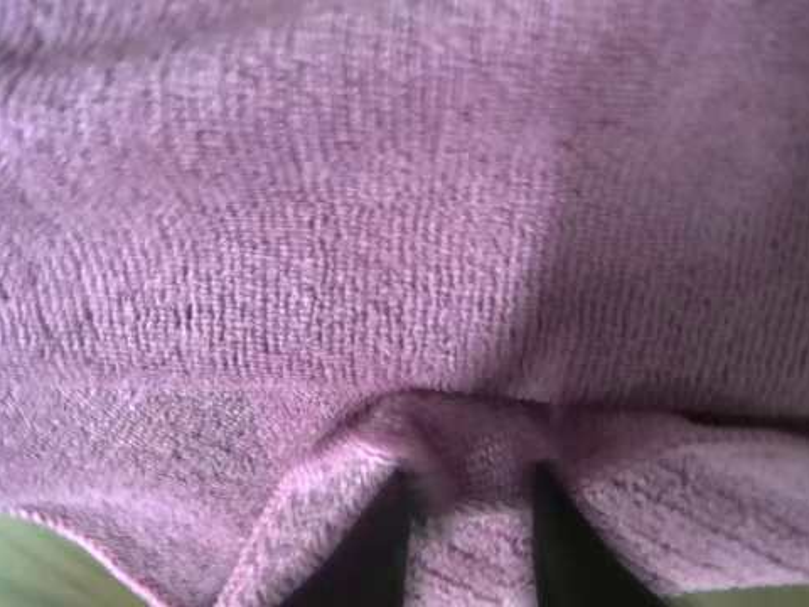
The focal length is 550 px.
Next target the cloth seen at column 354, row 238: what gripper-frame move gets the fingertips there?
Should be 1.9 cm left, 4.1 cm up and 2.0 cm forward.
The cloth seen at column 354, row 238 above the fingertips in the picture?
Yes.
